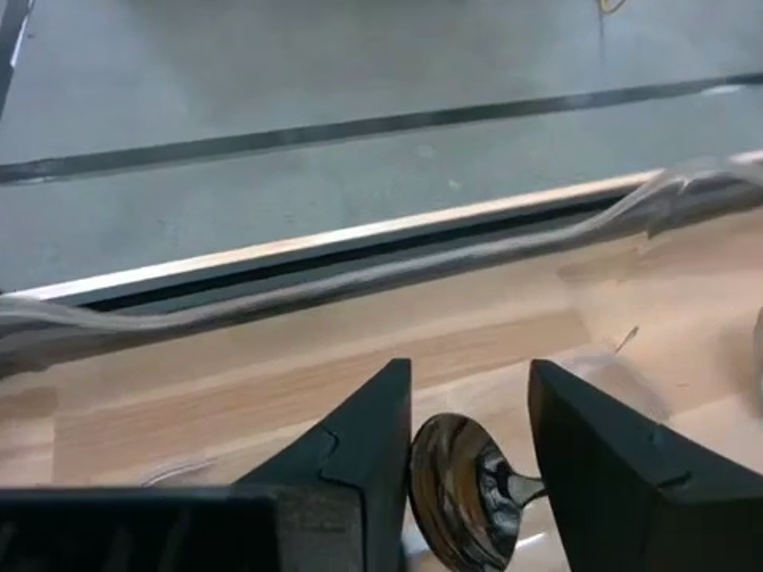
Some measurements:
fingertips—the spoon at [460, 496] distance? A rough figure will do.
~2 centimeters
